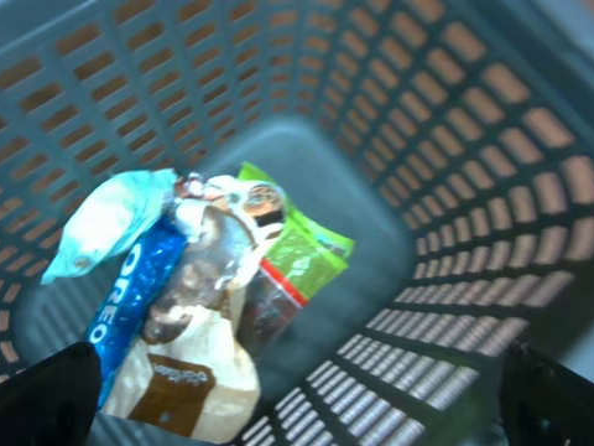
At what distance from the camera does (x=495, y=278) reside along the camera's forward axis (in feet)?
0.85

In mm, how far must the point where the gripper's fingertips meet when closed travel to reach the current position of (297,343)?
301

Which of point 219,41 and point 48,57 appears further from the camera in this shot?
point 219,41

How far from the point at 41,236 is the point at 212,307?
15.4 cm

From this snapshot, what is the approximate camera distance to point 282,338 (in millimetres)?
386

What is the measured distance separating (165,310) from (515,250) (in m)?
0.27

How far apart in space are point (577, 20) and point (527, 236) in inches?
4.75

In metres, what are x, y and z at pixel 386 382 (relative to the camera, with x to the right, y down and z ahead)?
(0.053, 0.095, 0.239)

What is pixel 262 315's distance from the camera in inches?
14.22

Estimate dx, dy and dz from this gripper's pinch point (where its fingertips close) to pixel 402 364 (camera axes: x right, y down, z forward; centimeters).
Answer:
(6.6, 5.3, 15.0)

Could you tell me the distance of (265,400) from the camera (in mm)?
364

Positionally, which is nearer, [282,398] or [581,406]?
[581,406]

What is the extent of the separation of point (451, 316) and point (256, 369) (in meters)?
0.20

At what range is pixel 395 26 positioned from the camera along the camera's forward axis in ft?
0.89

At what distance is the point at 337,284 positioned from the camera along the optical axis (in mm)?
403

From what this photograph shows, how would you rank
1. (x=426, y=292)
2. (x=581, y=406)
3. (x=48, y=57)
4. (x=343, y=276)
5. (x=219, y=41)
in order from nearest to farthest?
(x=581, y=406) → (x=48, y=57) → (x=219, y=41) → (x=426, y=292) → (x=343, y=276)

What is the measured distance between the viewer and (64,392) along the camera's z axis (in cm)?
8.3

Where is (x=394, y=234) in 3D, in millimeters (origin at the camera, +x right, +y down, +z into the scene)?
(100, 12, 416)

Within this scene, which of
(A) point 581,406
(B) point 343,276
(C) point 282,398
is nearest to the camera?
(A) point 581,406

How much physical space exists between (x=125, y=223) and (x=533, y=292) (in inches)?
11.72

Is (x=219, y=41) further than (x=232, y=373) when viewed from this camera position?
No

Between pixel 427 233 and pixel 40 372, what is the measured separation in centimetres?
34.8

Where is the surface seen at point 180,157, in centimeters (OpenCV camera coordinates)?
(-11.0, -6.1, 37.8)

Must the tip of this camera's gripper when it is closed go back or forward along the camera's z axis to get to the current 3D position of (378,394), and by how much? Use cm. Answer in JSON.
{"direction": "forward", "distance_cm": 13.8}

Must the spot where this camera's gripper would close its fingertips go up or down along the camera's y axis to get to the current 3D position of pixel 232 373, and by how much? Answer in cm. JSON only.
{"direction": "down", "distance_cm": 8.4}

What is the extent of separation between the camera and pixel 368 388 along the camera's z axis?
0.25 metres

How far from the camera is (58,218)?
329 mm
